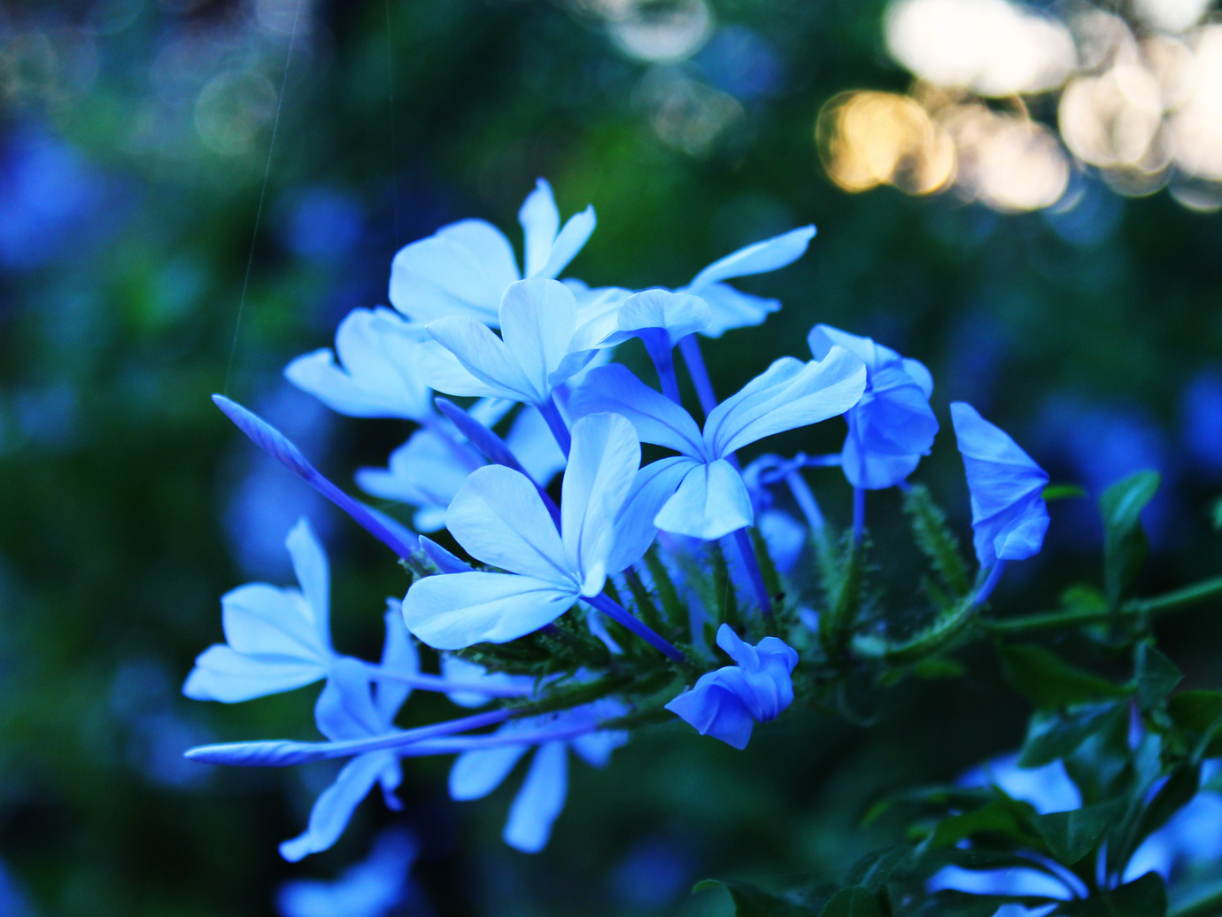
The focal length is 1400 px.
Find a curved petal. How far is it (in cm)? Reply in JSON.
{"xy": [481, 607], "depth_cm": 11.5}
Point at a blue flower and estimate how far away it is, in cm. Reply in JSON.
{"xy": [723, 430], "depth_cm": 12.1}
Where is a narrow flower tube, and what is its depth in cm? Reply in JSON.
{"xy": [312, 474], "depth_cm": 13.1}
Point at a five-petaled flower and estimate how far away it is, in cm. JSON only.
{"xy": [739, 689], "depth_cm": 11.2}
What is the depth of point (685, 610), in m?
0.135
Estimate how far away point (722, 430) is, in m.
0.121
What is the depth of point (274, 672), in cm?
14.6
